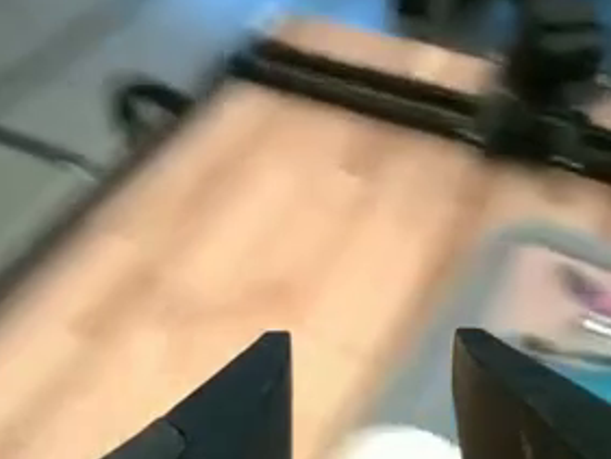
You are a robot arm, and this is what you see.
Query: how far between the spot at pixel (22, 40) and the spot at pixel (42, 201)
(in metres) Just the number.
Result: 1.001
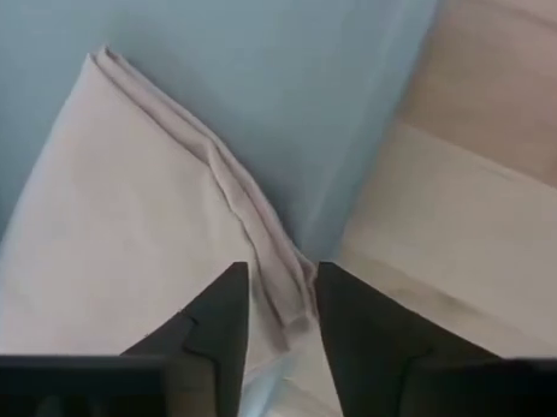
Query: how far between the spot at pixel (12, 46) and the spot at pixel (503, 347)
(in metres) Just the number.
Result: 0.206
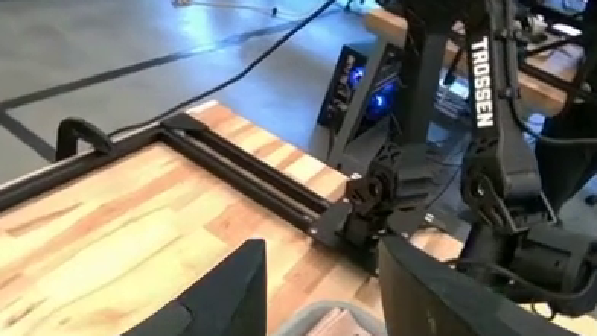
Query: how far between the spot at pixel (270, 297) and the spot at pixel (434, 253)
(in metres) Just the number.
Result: 0.301
